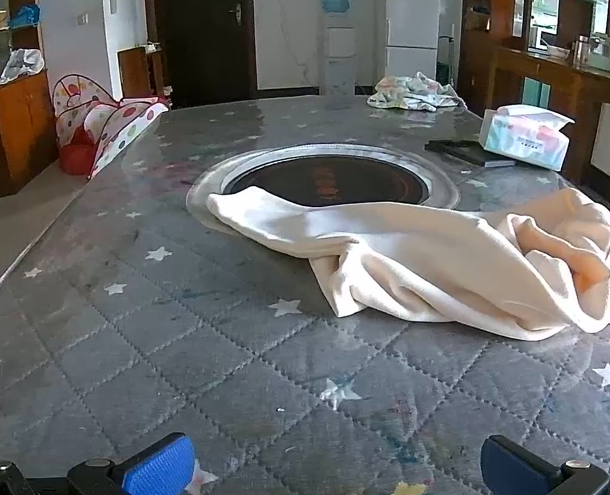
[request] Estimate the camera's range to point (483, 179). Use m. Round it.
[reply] Approx. 0.54 metres.
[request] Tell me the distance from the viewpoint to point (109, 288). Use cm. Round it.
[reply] Approx. 36 centimetres.
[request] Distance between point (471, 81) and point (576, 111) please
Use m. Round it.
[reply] Approx. 2.80 metres.
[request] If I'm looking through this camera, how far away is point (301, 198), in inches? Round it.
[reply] Approx. 20 inches.
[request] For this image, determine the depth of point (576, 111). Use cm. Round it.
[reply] Approx. 147 centimetres.
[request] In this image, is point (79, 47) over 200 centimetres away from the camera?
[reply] Yes.
